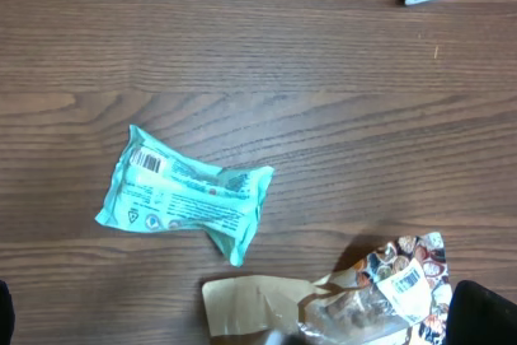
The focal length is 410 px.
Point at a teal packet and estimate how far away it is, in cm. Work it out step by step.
Pixel: (173, 192)
Edge pixels: (113, 173), (259, 218)
Apparent size = sqrt((259 - 113)^2 + (218 - 173)^2) = 153 px
Real size: about 12.6 cm
Depth = focal length * real size / apparent size = 410 * 12.6 / 153 = 33.8 cm
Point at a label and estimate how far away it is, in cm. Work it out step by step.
Pixel: (404, 288)
Edge pixels: (398, 274), (426, 316)
Apparent size = sqrt((426 - 398)^2 + (316 - 274)^2) = 50 px
Real size: about 3.7 cm
Depth = focal length * real size / apparent size = 410 * 3.7 / 50 = 30.3 cm
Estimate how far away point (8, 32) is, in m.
0.347
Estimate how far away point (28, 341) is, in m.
0.331
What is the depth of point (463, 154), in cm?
40.5
